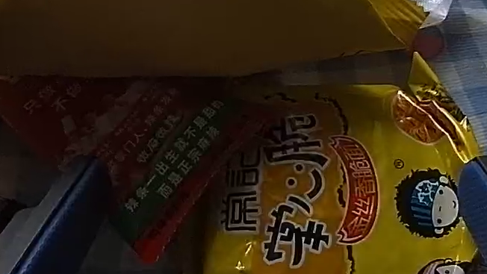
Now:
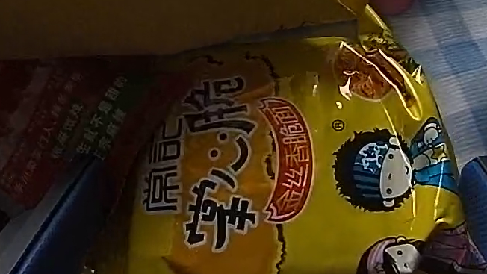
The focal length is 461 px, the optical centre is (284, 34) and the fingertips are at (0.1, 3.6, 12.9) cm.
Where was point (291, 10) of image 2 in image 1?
[350, 41]
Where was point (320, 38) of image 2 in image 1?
[379, 85]
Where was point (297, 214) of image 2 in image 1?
[365, 237]
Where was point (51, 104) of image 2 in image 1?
[145, 114]
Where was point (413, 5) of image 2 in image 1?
[443, 51]
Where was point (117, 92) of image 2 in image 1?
[214, 112]
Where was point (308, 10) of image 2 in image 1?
[364, 41]
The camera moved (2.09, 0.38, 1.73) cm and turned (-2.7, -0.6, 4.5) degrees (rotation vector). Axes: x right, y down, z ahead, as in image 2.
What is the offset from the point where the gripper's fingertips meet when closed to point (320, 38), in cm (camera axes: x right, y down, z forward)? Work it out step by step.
Same point in image 1: (379, 85)
Lens distortion: small
With the camera's turn undone = (379, 85) rotated by (2.7, 0.6, -4.5) degrees = (387, 55)
Parallax in x = 387 - 320 = 67 px
Pixels from centre = 387 - 284 = 103 px
Depth = (focal length * move right - pixels from centre * move ahead) / parallax = (461 * 2.09 - 103 * 1.73) / 67 = (963.49 - 178.19) / 67 = 785.3 / 67 = 11.7 cm
Right of the camera = (x - centre x) * depth / focal length = (320 - 284) * 11.7 / 461 = 0.9 cm
Down from the camera = (y - centre y) * depth / focal length = (38 - 34) * 11.7 / 461 = 0.1 cm
Offset = (right, down, depth) - fingertips = (0.9, 0.1, 11.7) - (0.1, 3.6, 12.9) = (0.8, -3.5, -1.2) cm
If I closed now, would that point be between the fingertips? no
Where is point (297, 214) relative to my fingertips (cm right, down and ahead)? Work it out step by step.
Same point in image 1: (365, 237)
Lens distortion: too large to triangulate
Depth: about 9.3 cm
Right of the camera: about 0.3 cm
Down from the camera: about 3.9 cm
Offset = (right, down, depth) - fingertips = (0.3, 3.9, 9.3) - (0.1, 3.6, 12.9) = (0.2, 0.3, -3.6) cm
If I closed now, would that point be between the fingertips? maybe
